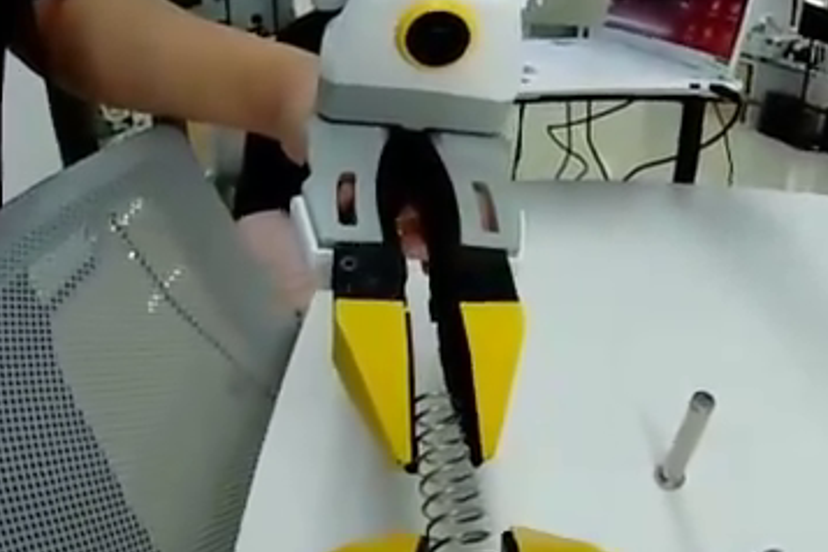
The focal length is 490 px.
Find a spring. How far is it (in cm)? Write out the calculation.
Pixel: (453, 504)
Endpoints: (420, 491), (477, 480)
Size in the image = √((477 − 420)² + (491 − 480)²) = 58 px
Physical size ≈ 1.6 cm
Depth = focal length × physical size / size in the image = 490 × 1.6 / 58 = 13.5 cm
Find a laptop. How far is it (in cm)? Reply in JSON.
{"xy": [669, 38], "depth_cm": 47.9}
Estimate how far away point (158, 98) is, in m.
0.248
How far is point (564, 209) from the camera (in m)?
0.502
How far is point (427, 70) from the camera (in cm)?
15.8
